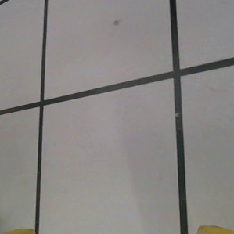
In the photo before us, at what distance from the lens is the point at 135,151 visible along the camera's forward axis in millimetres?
168

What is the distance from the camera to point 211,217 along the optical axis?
0.141 metres

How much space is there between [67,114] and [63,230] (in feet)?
0.237

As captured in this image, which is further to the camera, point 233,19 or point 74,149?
point 74,149

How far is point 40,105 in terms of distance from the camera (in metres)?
0.216

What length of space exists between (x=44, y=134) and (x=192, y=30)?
0.115 meters

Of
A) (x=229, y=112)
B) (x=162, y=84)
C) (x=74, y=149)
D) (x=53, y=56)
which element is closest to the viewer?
(x=229, y=112)

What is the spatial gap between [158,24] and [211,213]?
0.104m

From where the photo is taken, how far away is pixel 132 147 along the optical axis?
0.558ft

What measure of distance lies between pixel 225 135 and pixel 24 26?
0.178 metres

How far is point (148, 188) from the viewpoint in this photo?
160mm

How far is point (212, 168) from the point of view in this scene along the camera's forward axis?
0.474ft

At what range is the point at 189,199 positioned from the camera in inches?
5.80

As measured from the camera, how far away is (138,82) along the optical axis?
0.579ft

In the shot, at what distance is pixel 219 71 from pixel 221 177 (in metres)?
0.051

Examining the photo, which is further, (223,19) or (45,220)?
(45,220)

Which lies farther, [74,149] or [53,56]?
[53,56]

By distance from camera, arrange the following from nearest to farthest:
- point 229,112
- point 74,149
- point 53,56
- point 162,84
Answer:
point 229,112, point 162,84, point 74,149, point 53,56

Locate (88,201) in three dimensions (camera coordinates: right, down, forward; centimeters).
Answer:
(-1.7, 5.0, 17.9)

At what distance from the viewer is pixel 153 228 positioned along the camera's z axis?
154 millimetres

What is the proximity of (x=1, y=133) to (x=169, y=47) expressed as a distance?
143 millimetres

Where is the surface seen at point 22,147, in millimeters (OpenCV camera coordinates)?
(-67, 22, 218)

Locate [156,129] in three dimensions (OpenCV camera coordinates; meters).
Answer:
(0.021, 0.007, 0.164)
